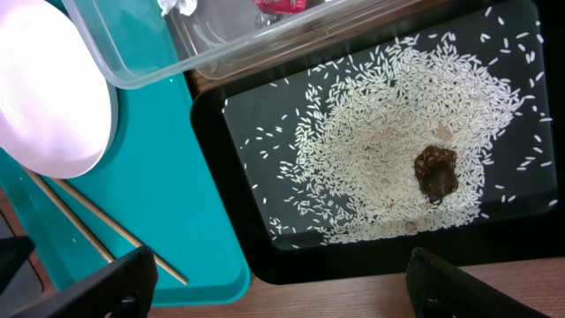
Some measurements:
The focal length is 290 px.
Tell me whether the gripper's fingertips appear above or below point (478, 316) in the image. above
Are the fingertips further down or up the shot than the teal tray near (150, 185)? down
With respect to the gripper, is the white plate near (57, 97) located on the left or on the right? left
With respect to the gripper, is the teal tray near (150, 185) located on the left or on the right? left
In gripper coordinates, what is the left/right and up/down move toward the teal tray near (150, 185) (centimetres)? left: 14.6, down: 9.0
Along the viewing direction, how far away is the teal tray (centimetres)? 31.9
